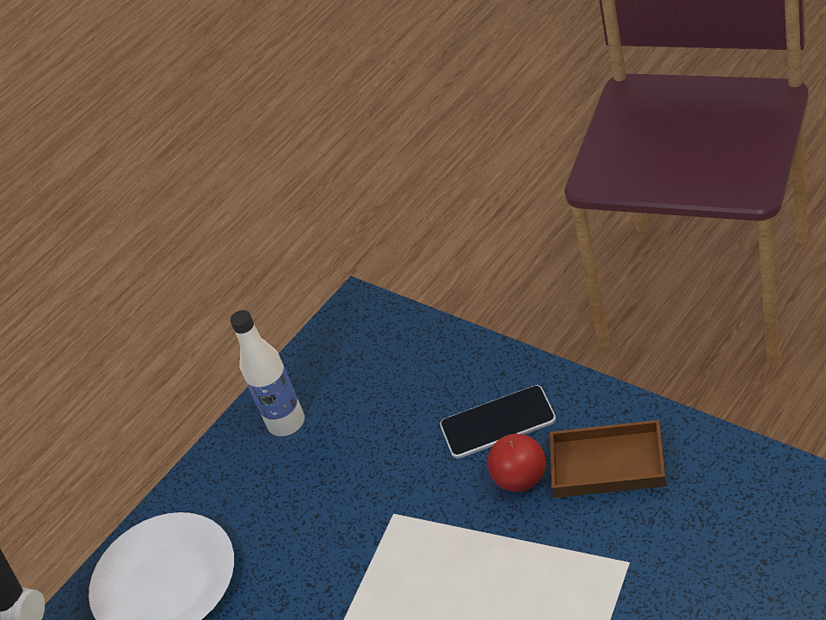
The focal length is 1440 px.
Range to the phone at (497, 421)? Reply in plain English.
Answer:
The phone at (497, 421) sits about 6.9 feet away.
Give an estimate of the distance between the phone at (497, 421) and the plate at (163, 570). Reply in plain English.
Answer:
That's roughly 1.7 feet.
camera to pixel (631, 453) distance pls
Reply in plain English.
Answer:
That's 6.6 feet.
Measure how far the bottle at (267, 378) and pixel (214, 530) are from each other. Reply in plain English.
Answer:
My estimate is 0.8 feet.
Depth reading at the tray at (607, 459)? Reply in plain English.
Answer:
Roughly 6.6 feet from the viewpoint.
